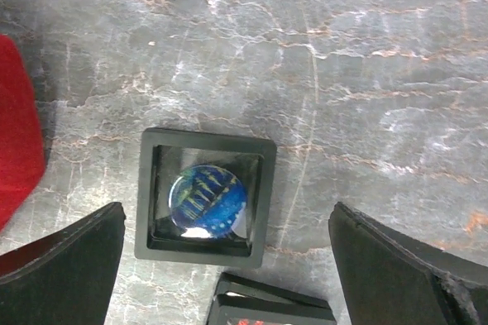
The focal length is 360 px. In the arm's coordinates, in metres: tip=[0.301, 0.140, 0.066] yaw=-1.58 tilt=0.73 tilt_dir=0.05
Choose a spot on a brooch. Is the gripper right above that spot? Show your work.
Brooch: pixel (205, 198)
Spot straight below the gripper: (232, 185)
Offset right in the picture: about -0.014 m
Offset up in the picture: about -0.006 m
Picture right, in the arm's axes = (cos(yaw), sin(yaw)) = (cos(-1.58), sin(-1.58)) = (-0.009, -1.000)
Picture up, in the arm's axes = (-sin(yaw), cos(yaw)) = (1.000, -0.009)
Move = offset right * picture right + offset up * picture up = -0.014 * (-0.009, -1.000) + (-0.006) * (1.000, -0.009) = (-0.006, 0.014) m
New position = tip + move = (0.301, 0.140) + (-0.006, 0.014) = (0.295, 0.154) m
Length of the move = sqrt((-0.006)^2 + 0.014^2) = 0.015 m
Lined up (within 0.02 m)? 0.015 < 0.02, so yes
